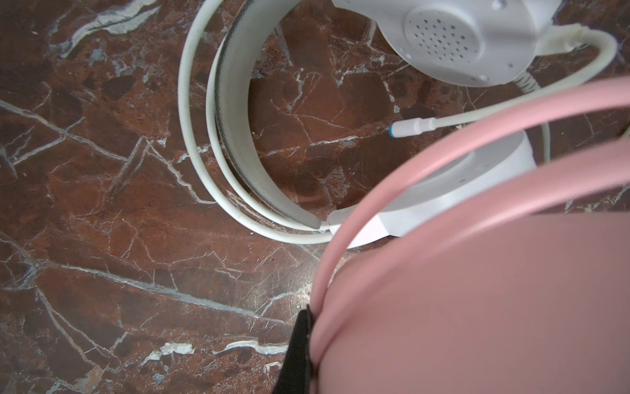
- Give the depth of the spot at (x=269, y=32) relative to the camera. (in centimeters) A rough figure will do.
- 17 centimeters.
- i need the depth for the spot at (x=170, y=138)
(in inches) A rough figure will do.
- 7 inches.
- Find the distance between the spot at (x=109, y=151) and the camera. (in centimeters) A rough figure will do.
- 19 centimeters.
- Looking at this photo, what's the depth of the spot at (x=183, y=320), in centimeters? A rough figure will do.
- 22 centimeters.
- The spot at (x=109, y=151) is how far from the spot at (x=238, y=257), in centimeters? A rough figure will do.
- 14 centimeters.
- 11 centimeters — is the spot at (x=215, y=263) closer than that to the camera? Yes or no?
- No.
